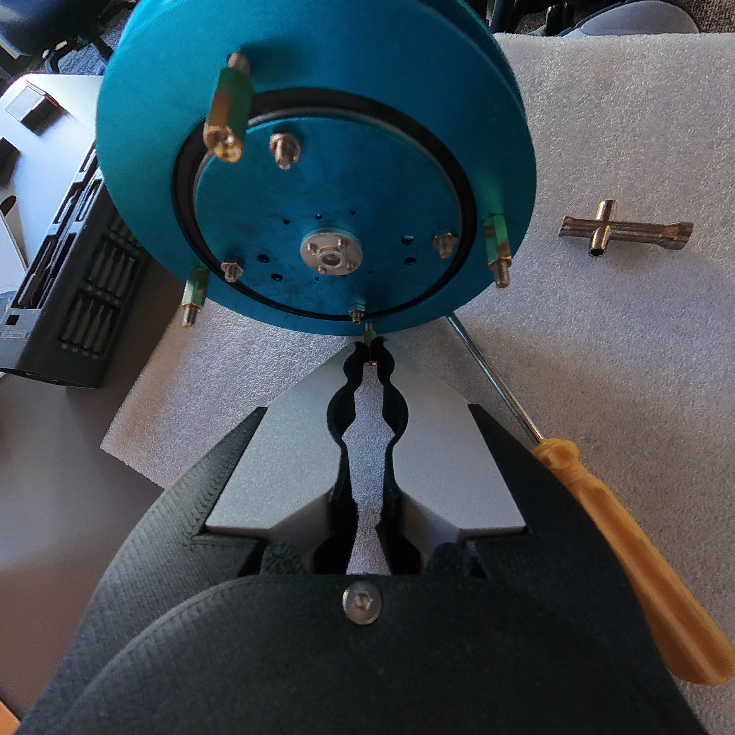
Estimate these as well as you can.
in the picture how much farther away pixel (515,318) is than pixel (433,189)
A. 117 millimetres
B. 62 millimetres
B
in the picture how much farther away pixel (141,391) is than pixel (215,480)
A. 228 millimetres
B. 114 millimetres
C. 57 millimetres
B
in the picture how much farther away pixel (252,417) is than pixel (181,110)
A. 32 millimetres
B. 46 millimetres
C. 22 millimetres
C
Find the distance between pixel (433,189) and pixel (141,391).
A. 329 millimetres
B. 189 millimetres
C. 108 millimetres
B
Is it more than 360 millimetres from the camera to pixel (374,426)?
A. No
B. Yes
A
